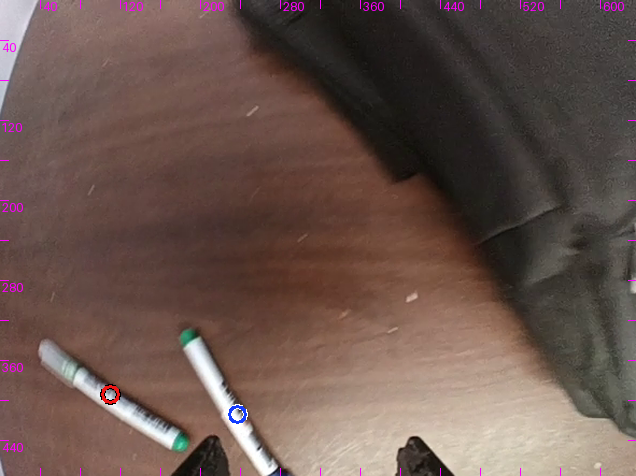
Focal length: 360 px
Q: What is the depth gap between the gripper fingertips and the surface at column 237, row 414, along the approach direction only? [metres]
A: 0.083
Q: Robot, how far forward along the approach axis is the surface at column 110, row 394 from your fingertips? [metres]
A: 0.091
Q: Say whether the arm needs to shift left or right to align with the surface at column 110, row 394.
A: left
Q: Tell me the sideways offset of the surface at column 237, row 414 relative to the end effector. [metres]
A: 0.044 left
